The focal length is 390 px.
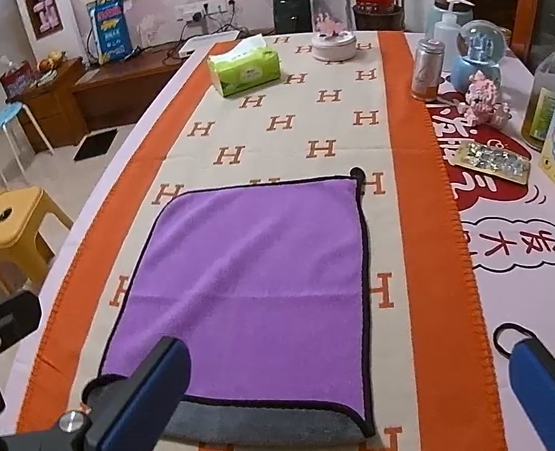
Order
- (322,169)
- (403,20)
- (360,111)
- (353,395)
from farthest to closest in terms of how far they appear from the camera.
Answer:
(403,20)
(360,111)
(322,169)
(353,395)

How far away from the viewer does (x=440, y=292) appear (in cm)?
38.1

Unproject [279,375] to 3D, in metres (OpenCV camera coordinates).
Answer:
(-0.002, 0.144, 0.348)

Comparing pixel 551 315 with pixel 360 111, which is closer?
pixel 551 315

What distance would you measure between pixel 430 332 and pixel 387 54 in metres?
0.694

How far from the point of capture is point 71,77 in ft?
6.979

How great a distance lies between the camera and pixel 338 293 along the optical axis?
15.77 inches

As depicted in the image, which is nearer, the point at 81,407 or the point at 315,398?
the point at 315,398

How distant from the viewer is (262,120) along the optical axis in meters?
0.669

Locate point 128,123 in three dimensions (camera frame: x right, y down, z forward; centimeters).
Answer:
(-98.8, -65.1, 230.2)

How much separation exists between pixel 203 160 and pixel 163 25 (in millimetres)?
2054

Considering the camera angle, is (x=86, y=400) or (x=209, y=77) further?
(x=209, y=77)

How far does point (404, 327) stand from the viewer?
364mm

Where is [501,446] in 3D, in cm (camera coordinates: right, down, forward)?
(19.1, 20.3, 25.7)

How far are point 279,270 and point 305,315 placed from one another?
0.216 feet

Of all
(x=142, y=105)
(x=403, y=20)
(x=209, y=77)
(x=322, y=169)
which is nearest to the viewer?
(x=322, y=169)

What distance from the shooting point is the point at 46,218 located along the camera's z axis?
1813 mm

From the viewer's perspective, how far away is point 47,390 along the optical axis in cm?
37.1

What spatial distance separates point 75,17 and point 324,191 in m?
2.566

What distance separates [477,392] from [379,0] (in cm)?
182.6

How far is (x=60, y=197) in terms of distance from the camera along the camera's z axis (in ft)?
6.343

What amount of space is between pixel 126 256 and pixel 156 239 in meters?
0.050

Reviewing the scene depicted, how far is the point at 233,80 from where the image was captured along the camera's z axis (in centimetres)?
73.7
